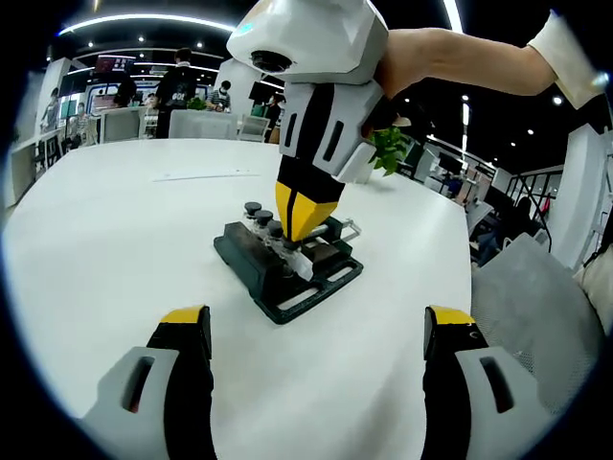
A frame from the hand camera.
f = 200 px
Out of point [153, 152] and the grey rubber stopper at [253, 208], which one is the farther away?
point [153, 152]
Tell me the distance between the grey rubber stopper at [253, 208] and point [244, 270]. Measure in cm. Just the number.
6.7
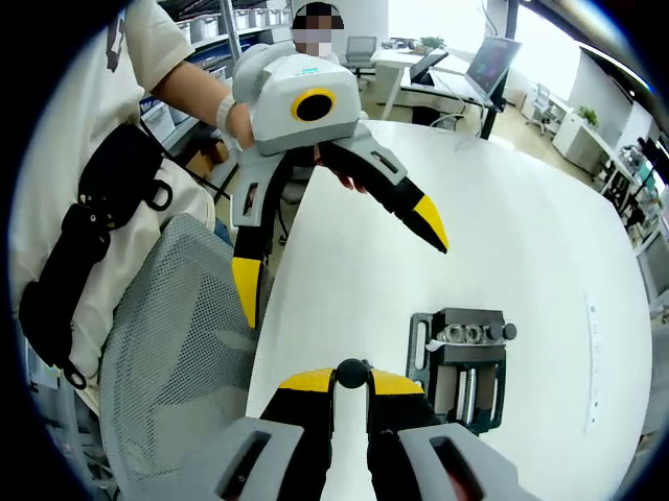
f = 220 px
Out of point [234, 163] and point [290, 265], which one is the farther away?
point [234, 163]
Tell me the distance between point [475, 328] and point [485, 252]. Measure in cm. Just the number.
15.7
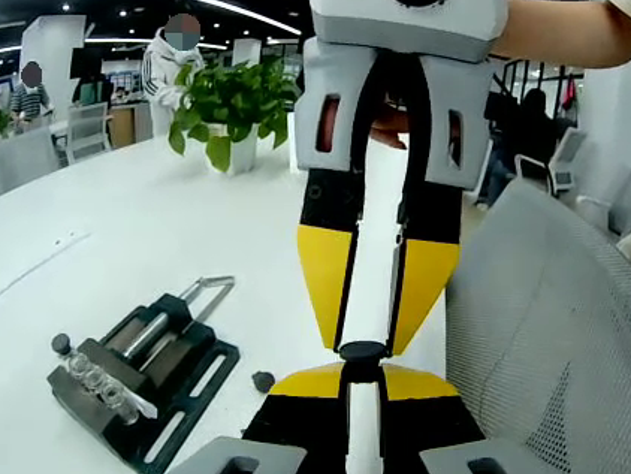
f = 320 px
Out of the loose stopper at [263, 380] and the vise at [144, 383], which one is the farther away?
loose stopper
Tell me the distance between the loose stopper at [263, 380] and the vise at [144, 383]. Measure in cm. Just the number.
9.9
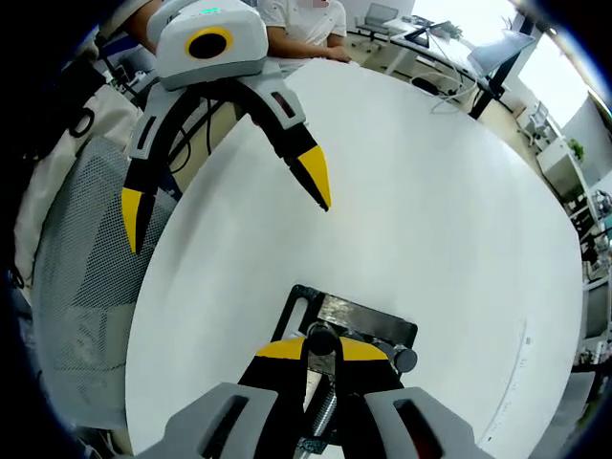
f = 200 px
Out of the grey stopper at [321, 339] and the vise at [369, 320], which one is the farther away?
vise
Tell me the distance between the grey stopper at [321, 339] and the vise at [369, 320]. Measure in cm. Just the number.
4.8
